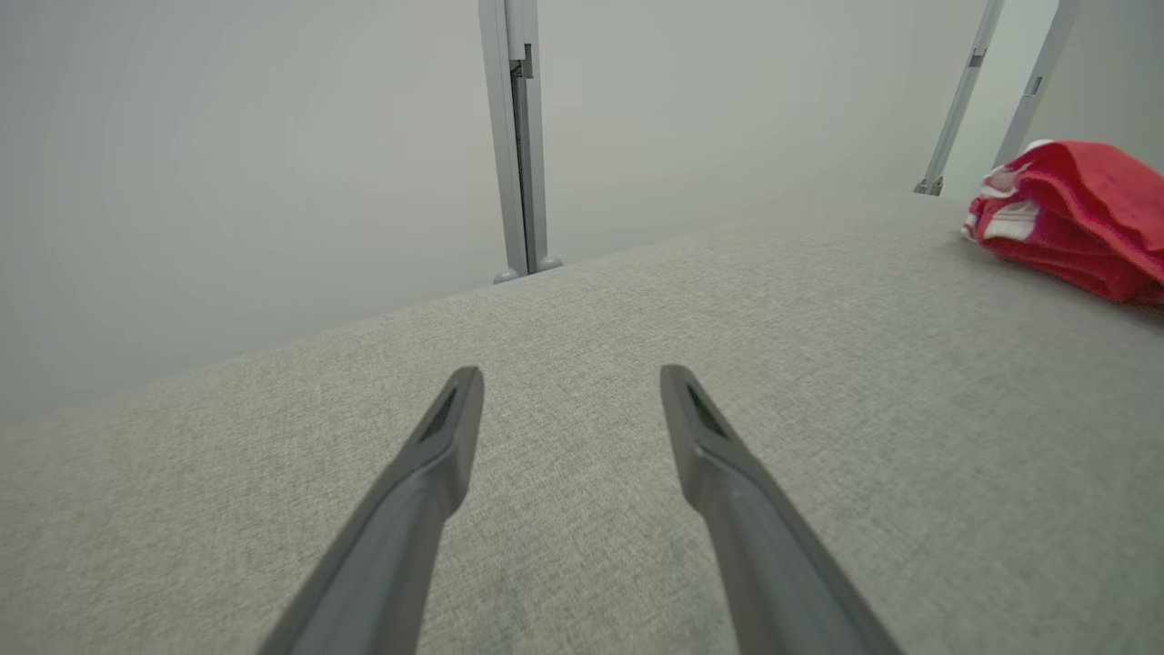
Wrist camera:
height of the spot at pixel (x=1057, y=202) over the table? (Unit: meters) 0.055
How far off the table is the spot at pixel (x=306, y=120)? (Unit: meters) 0.085
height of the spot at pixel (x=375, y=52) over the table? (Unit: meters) 0.140
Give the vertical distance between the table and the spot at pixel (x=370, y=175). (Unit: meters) 0.025
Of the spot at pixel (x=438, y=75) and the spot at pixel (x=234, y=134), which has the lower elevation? spot at pixel (x=234, y=134)
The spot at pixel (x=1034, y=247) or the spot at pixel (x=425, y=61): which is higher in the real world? spot at pixel (x=425, y=61)
